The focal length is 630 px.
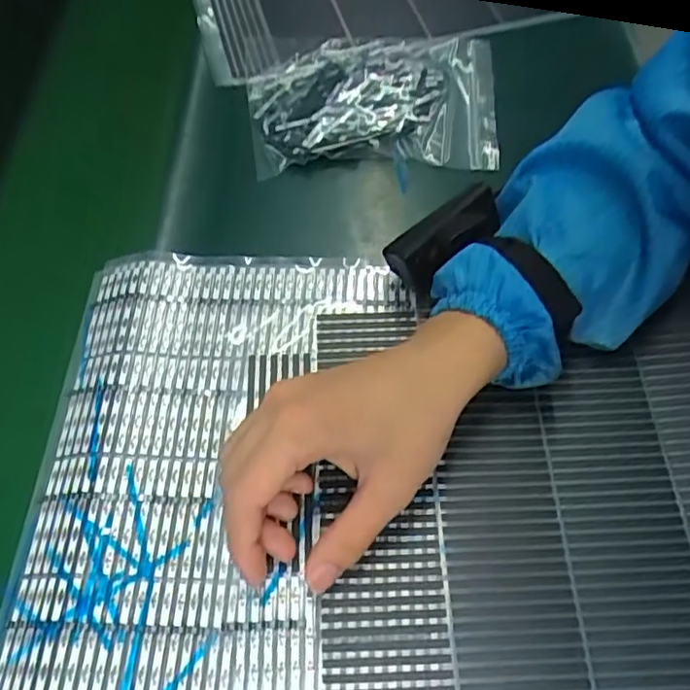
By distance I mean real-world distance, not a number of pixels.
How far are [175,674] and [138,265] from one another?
239 millimetres

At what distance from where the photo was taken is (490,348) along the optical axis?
0.32 meters

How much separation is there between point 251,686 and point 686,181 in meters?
0.34

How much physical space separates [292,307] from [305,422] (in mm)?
125

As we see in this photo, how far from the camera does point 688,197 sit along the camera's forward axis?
1.120 feet

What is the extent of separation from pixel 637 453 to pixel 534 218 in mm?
140

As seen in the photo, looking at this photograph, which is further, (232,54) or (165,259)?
(232,54)

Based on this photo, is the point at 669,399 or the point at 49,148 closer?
the point at 669,399

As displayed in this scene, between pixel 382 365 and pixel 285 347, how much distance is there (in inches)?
3.30

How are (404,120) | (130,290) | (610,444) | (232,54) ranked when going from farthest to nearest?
(232,54)
(404,120)
(130,290)
(610,444)

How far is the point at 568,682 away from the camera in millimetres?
292

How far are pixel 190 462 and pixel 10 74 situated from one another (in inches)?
17.75

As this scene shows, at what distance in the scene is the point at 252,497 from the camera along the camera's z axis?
28.2 centimetres

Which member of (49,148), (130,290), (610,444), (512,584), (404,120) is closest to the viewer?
(512,584)

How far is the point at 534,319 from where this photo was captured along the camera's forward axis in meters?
0.32

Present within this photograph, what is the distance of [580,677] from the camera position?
0.29 meters

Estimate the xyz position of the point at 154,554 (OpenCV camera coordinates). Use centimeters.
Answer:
(-9.8, 10.7, 32.3)

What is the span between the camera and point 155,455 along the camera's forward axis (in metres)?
0.35

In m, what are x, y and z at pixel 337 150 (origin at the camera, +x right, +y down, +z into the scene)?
(-0.005, -0.139, 0.449)

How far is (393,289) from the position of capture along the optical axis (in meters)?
0.40

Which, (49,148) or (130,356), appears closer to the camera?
(130,356)

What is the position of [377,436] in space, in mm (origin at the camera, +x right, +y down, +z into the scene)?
(15, 43, 293)

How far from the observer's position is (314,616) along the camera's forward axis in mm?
307
